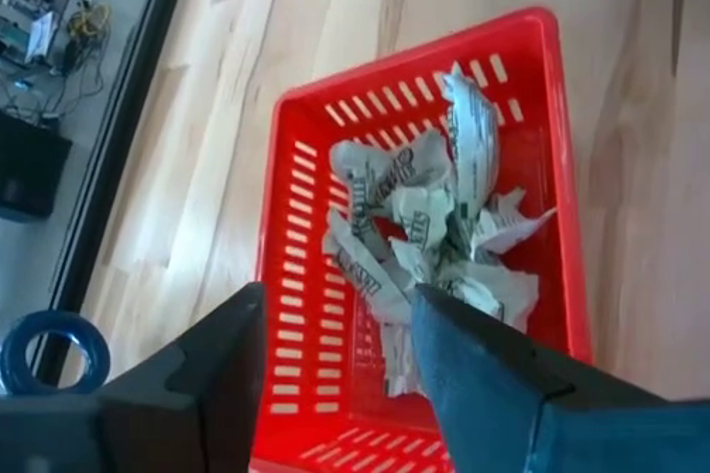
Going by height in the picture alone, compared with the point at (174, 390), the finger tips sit higher.
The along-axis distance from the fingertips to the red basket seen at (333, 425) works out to 5 cm.
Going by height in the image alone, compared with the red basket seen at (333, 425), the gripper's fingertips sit higher.
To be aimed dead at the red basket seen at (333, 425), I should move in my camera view down.
